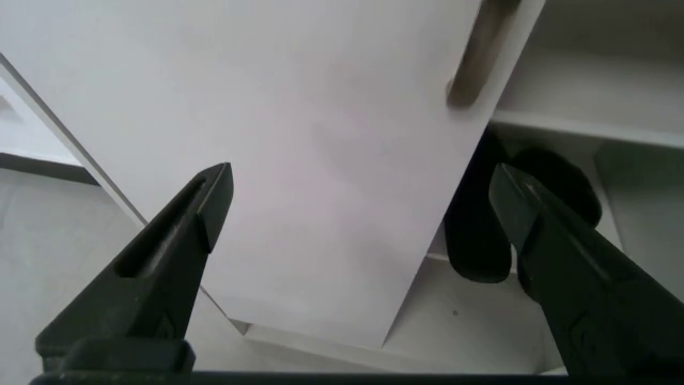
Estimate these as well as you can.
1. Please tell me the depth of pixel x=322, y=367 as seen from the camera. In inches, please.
Close to 24.9 in.
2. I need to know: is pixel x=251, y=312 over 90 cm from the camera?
No.
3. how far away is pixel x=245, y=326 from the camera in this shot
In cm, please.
68.4 cm from the camera.
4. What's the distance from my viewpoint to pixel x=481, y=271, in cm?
The camera is 38.0 cm from pixel x=481, y=271.
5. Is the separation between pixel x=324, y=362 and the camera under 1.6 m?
Yes.
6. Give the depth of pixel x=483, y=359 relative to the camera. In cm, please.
That's 52.3 cm.
